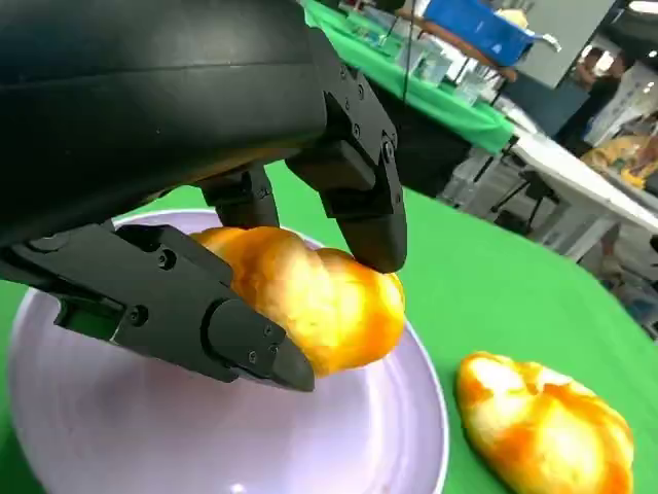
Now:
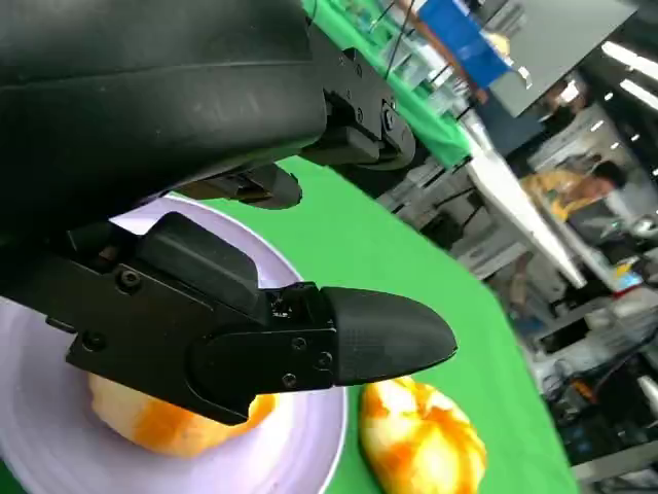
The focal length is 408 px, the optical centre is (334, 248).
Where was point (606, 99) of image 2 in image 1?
[650, 56]
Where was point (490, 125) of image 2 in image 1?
[528, 108]
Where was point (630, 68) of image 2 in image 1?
out of view
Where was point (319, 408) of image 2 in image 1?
[408, 399]
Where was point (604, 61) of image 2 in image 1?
[633, 18]
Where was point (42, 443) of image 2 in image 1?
[101, 460]
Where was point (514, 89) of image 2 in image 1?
[543, 60]
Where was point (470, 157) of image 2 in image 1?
[516, 137]
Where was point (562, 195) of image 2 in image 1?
[631, 161]
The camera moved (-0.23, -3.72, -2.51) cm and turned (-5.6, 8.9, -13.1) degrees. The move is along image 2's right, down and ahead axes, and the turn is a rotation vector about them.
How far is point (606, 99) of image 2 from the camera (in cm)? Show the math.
Match in image 1: (650, 56)
Lens distortion: small
With the camera's turn undone = (650, 56) rotated by (5.6, -8.9, 13.1) degrees = (605, 95)
Parallax in y = 95 - 99 = -4 px, too small to triangulate
Depth: about 454.4 cm
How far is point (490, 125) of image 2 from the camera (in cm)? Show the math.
Match in image 1: (528, 108)
Lens distortion: small
With the camera's turn undone = (528, 108) rotated by (5.6, -8.9, 13.1) degrees = (490, 113)
Parallax in y = 113 - 125 = -12 px
Pixels from centre = 113 - 248 = -135 px
Depth = (focal length * move down - pixels from centre * move ahead) / parallax = (408 * (-3.72) - (-135) * (-2.51)) / (-12) = (-1517.76 - 338.85) / (-12) = -1856.61 / (-12) = 154.7 cm
